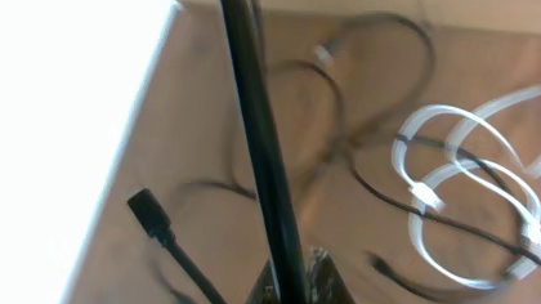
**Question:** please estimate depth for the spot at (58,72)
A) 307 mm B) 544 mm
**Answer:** B) 544 mm

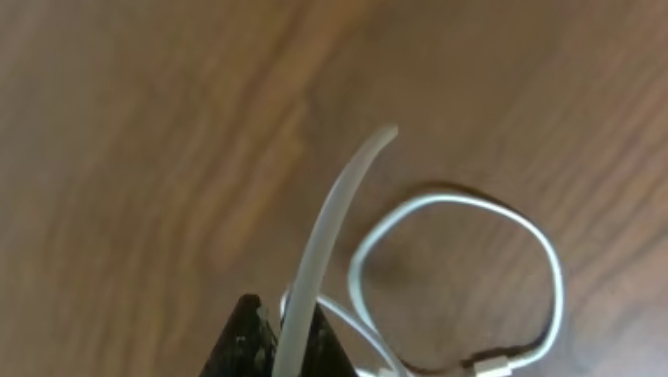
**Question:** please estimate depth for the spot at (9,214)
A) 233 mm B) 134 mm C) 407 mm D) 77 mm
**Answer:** C) 407 mm

